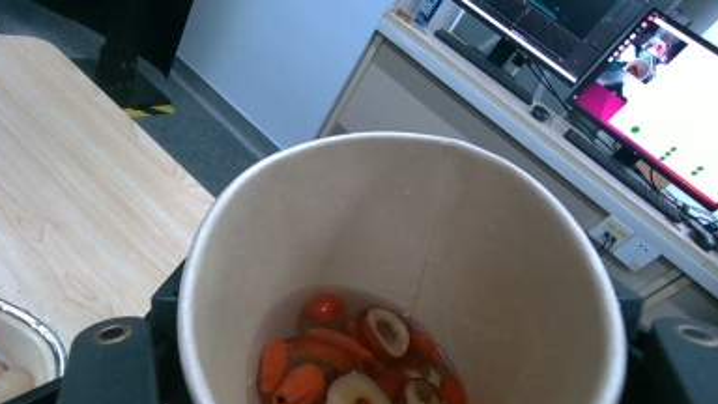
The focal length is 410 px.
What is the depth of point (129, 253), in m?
0.39
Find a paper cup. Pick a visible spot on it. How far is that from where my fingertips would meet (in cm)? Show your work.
Where the fingertips would meet: pixel (373, 247), depth: about 11.2 cm
Paper cup: pixel (404, 281), depth: about 12.7 cm
Ahead = object depth - fingertip depth = 12.7 - 11.2 = 1.5 cm
Right of the fingertips: about 1.1 cm
Down from the fingertips: about 1.1 cm
Straight-line distance = sqrt(ahead^2 + right^2 + down^2) = sqrt(1.5^2 + 1.1^2 + 1.1^2) = 2.2 cm
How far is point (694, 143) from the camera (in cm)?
129.2
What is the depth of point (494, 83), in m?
1.38
